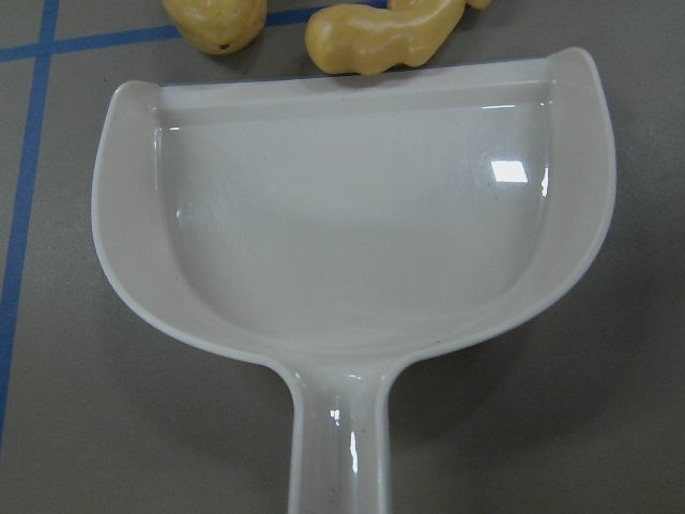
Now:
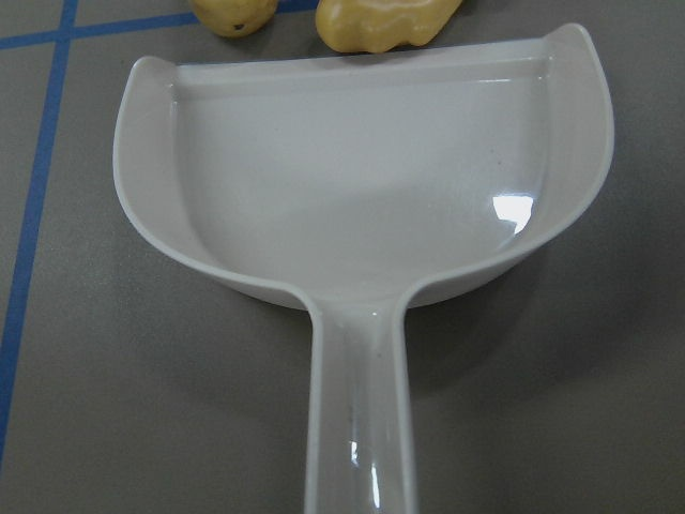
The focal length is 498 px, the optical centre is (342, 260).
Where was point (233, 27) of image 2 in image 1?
[219, 46]
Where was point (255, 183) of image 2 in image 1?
[243, 217]
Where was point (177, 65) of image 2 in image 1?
[161, 87]
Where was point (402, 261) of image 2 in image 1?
[394, 305]
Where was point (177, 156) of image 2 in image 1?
[162, 187]
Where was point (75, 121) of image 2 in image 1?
[57, 146]
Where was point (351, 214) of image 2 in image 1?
[342, 253]
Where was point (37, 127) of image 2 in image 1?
[19, 152]
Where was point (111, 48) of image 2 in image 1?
[93, 65]
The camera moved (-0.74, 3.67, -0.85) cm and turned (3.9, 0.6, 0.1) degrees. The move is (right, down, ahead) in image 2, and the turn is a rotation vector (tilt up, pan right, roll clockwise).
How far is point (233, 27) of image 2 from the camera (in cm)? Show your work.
Same point in image 1: (219, 46)
Lens distortion: small
With the camera's turn undone = (219, 46) rotated by (-3.9, -0.6, -0.1) degrees = (216, 85)
Parallax in y = 85 - 27 = 58 px
Pixels from centre = 85 - 260 = -175 px
Depth = (focal length * move down - pixels from centre * move ahead) / parallax = (498 * 3.67 - (-175) * (-0.85)) / 58 = (1827.66 - 148.75) / 58 = 1678.91 / 58 = 28.9 cm
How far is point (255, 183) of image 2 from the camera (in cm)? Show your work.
Same point in image 1: (243, 217)
Lens distortion: small
With the camera's turn undone = (243, 217) rotated by (-3.9, -0.6, -0.1) degrees = (238, 251)
Parallax in y = 251 - 183 = 68 px
Pixels from centre = 251 - 260 = -9 px
Depth = (focal length * move down - pixels from centre * move ahead) / parallax = (498 * 3.67 - (-9) * (-0.85)) / 68 = (1827.66 - 7.65) / 68 = 1820.01 / 68 = 26.8 cm
